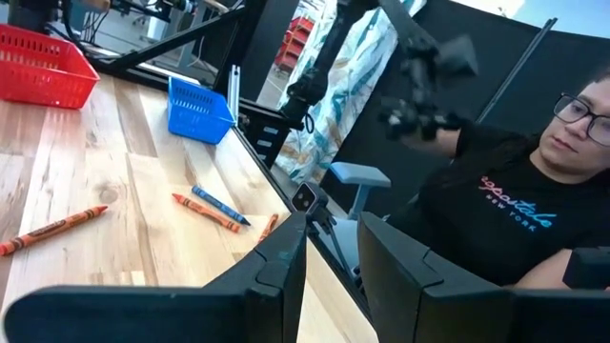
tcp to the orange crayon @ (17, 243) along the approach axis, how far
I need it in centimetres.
11.0 cm

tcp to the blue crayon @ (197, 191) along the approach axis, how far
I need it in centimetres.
28.8 cm

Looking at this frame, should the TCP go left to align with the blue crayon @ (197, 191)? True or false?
true

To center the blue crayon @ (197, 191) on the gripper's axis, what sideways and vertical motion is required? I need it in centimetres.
15.9 cm left, then 10.9 cm down

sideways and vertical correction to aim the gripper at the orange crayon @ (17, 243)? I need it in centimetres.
23.8 cm left, then 7.8 cm down

